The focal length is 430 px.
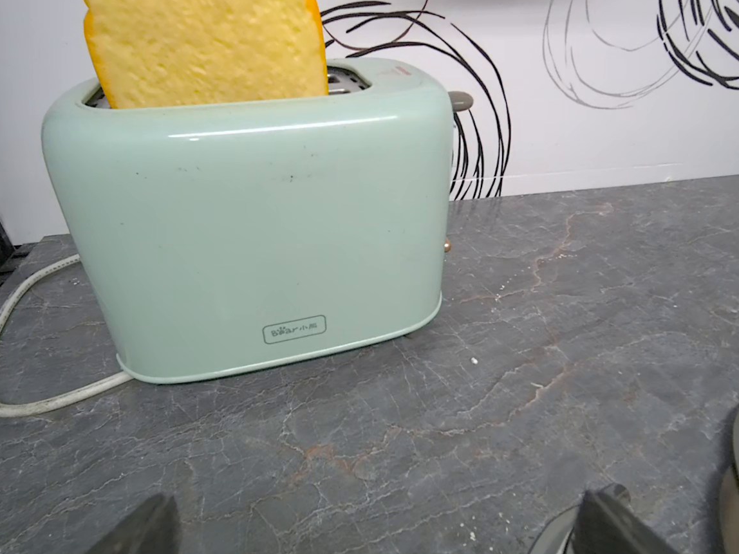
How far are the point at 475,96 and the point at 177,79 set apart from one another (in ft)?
1.219

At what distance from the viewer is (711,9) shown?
47.8 cm

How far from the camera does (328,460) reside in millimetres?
246

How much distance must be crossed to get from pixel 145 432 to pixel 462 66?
442 mm

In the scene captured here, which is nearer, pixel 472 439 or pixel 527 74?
pixel 472 439

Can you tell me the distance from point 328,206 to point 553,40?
39.2 centimetres

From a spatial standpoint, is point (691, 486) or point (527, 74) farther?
point (527, 74)

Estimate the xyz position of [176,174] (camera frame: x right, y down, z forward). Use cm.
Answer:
(-9.2, -4.6, 20.7)

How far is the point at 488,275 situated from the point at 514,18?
274mm

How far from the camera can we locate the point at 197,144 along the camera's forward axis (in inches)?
8.01

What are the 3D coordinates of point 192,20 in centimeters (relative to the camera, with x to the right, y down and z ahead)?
(-8.1, -11.0, 19.6)

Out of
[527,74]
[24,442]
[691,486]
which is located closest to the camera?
[691,486]

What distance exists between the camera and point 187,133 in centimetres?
20.2

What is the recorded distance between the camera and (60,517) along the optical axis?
0.736 ft

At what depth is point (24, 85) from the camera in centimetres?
41.6

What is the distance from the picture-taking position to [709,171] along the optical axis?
584mm

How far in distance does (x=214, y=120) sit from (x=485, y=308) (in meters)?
0.238

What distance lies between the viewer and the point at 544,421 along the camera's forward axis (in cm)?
26.3

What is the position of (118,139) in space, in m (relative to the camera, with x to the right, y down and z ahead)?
(-0.115, -0.059, 0.197)

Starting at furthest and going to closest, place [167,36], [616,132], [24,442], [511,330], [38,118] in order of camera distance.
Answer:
1. [616,132]
2. [38,118]
3. [511,330]
4. [24,442]
5. [167,36]

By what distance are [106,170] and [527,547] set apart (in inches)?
10.19

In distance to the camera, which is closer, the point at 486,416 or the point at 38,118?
the point at 486,416

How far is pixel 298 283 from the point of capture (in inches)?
9.90
